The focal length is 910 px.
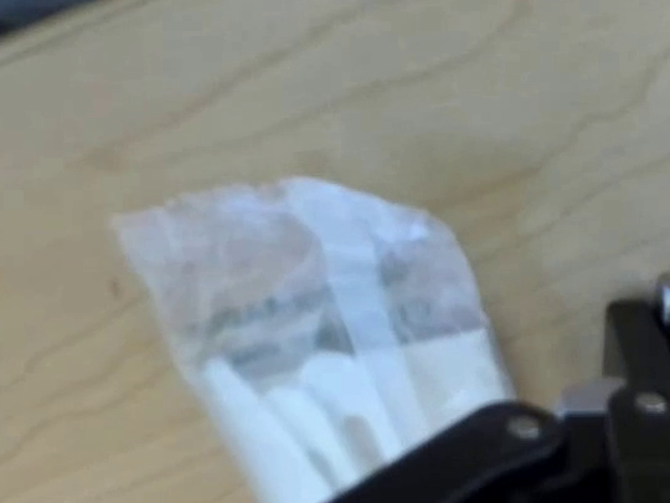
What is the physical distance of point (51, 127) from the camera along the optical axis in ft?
0.517

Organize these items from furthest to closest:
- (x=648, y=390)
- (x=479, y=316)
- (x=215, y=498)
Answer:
(x=215, y=498) → (x=479, y=316) → (x=648, y=390)

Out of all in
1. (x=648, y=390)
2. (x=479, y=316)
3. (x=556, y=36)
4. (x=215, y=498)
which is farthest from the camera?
(x=215, y=498)

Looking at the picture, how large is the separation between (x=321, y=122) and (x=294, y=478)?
7.1 centimetres

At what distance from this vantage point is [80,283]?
6.67 inches

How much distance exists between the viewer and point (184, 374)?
176mm

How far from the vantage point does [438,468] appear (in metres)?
0.110

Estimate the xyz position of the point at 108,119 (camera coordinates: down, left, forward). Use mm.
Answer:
(-21, 36, 157)

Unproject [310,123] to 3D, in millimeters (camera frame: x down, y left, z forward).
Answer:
(-21, 4, 155)

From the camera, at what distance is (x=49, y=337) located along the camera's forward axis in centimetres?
17.4

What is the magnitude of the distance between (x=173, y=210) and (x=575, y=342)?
0.077m

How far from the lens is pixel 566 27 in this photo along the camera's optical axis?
0.477 ft

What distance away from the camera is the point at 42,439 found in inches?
7.23

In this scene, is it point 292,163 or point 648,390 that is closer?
point 648,390

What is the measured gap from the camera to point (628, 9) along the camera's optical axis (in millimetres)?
143

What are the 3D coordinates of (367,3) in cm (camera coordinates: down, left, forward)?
(-3.9, -0.5, 14.6)

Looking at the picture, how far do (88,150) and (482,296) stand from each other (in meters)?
0.072

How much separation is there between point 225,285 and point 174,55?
0.132 ft

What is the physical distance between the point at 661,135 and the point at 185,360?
0.313 ft

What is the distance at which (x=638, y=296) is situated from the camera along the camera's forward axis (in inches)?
6.48

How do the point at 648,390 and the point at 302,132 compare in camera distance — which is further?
the point at 302,132

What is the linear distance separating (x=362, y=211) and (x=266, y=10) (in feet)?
0.120

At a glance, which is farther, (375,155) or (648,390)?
(375,155)
